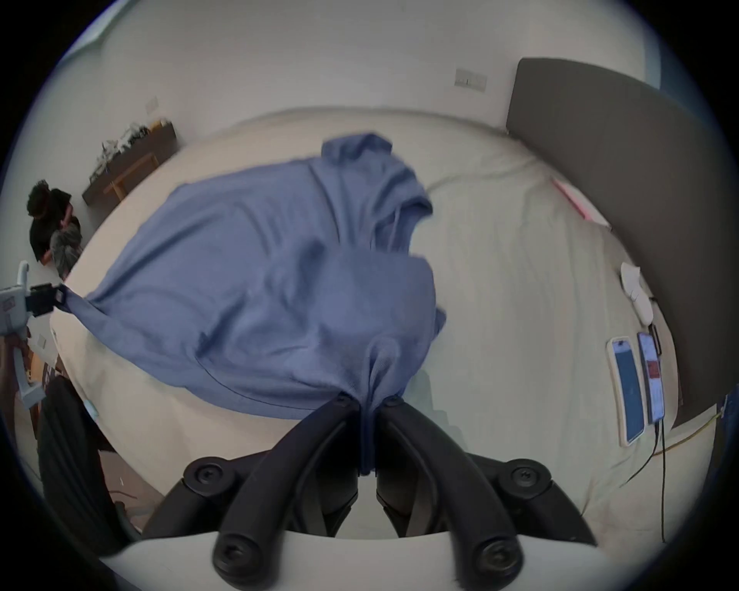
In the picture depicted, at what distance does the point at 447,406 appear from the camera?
161 mm

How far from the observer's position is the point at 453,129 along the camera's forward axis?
2.173 ft

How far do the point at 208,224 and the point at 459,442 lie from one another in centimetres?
44.9

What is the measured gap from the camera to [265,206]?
1.013 ft

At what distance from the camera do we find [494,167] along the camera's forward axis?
1.434ft

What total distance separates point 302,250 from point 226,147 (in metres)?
0.815

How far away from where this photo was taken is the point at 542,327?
19.6cm

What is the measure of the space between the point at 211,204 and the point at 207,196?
6.0 cm

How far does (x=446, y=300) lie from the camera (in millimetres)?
217

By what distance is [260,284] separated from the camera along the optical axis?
208 millimetres

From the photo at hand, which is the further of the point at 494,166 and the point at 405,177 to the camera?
the point at 494,166

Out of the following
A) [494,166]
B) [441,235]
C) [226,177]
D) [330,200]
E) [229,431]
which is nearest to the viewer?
[229,431]

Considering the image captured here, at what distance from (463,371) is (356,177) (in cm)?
34.6

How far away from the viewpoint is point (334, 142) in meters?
0.399

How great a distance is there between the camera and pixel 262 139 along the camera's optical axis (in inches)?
23.45

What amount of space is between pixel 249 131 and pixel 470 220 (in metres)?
1.086

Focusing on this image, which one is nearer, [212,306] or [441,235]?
[212,306]

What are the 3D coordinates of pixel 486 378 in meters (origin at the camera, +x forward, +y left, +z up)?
(0.172, -0.107, -0.075)

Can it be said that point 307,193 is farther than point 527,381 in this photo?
Yes

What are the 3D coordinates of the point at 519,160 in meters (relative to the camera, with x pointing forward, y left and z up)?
(0.517, -0.492, 0.445)

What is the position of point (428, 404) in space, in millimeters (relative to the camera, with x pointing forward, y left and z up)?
(163, -49, -90)

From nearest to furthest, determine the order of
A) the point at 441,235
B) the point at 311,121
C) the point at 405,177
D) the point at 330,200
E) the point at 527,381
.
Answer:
1. the point at 527,381
2. the point at 441,235
3. the point at 330,200
4. the point at 405,177
5. the point at 311,121

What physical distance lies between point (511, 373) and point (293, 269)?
0.788ft
